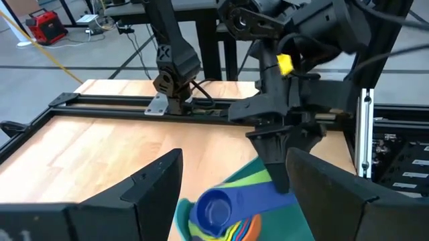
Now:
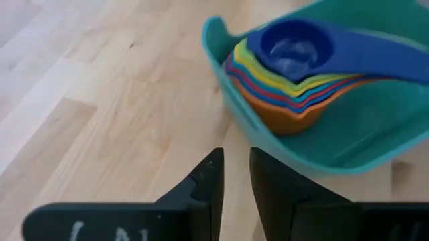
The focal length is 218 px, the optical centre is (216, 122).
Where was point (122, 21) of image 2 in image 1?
[123, 173]
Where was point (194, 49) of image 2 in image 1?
hidden
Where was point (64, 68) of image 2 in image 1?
hidden
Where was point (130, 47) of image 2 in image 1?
hidden
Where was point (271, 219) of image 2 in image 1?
on the gripper
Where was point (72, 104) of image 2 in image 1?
out of view
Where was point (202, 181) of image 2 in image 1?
on the gripper
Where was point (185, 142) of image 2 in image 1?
out of view
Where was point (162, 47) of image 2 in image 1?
hidden
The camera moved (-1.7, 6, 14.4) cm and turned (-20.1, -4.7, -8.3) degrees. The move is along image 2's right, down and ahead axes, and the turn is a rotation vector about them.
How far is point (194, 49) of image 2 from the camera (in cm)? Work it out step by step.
Same point in image 1: hidden, so can't triangulate
Estimated depth ≈ 25.5 cm
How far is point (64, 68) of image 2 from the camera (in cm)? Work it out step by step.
Same point in image 1: hidden, so can't triangulate
Estimated depth ≈ 25.9 cm
